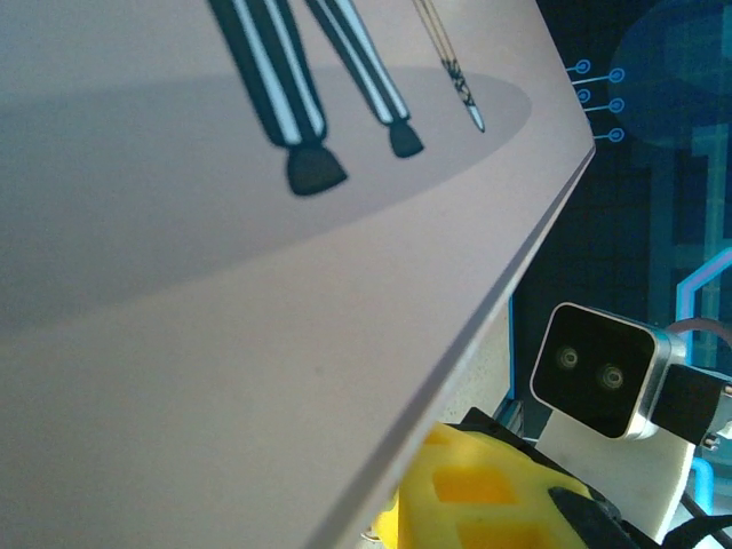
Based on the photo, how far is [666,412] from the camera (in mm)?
153

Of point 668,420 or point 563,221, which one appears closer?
point 668,420

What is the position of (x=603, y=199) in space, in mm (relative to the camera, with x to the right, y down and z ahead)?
(318, -100, 593)

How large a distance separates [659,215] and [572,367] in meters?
0.502

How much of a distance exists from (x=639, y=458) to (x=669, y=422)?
0.72 inches

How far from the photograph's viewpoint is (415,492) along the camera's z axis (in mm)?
62

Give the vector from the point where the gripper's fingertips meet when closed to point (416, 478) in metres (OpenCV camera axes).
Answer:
(0.006, -0.004, -0.028)

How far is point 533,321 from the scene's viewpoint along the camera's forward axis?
0.667 m

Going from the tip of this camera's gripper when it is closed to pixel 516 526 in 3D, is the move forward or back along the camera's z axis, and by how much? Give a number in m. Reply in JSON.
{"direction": "back", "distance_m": 0.036}

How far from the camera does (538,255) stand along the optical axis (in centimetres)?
65.0

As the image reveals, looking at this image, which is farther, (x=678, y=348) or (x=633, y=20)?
(x=633, y=20)

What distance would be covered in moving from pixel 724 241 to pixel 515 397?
34.7 cm

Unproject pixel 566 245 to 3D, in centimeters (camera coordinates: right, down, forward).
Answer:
(28.4, -4.0, 62.6)

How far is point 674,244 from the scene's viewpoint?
55.9 centimetres

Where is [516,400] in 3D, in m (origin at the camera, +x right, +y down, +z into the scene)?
(0.235, 0.199, 0.693)

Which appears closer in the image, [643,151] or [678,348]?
[678,348]

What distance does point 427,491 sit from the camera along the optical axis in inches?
2.45

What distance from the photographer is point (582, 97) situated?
587 mm

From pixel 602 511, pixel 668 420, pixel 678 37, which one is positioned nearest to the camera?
pixel 602 511

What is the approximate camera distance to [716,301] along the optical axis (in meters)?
0.545

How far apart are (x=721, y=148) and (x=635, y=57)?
150mm

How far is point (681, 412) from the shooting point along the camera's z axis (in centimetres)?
15.0

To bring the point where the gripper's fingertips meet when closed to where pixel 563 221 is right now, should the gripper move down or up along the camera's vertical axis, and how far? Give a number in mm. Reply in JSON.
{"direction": "up", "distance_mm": 108}

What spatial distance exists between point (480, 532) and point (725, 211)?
25.04 inches

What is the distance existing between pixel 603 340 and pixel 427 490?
0.130 metres

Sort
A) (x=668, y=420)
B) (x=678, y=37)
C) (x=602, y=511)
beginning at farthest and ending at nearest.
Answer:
1. (x=678, y=37)
2. (x=668, y=420)
3. (x=602, y=511)

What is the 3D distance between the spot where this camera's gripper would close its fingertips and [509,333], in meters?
0.584
